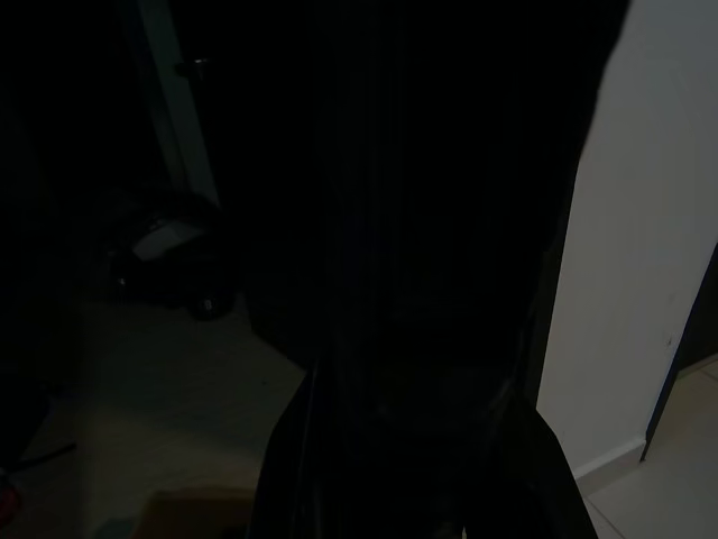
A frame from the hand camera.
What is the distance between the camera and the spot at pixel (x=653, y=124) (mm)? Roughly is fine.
515
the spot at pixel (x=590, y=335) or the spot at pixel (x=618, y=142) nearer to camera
spot at pixel (x=618, y=142)
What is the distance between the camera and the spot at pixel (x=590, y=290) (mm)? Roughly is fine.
623
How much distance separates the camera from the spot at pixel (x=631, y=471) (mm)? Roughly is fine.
959
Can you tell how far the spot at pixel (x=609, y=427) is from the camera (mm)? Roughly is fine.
842
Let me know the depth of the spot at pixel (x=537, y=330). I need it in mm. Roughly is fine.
606
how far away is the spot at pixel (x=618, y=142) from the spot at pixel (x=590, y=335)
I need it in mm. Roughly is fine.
305
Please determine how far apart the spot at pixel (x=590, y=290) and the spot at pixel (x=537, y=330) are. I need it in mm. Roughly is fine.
98
